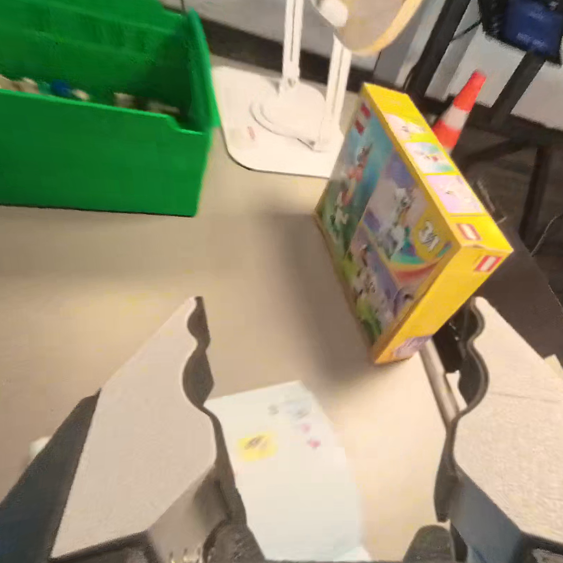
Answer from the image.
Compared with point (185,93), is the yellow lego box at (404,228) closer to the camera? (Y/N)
Y

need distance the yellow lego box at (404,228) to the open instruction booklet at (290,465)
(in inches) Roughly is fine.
about 7 in

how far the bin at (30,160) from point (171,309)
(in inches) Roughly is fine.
about 6 in

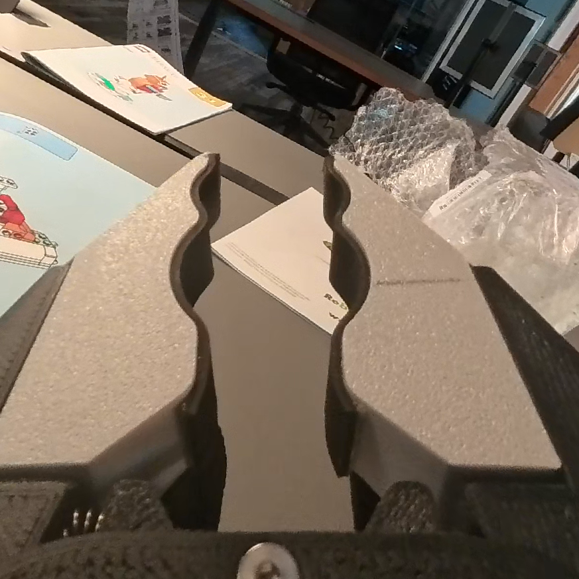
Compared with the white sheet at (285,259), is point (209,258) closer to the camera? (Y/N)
Y

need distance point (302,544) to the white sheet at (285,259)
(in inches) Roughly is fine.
about 11 in

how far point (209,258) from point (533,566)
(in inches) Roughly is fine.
about 3 in

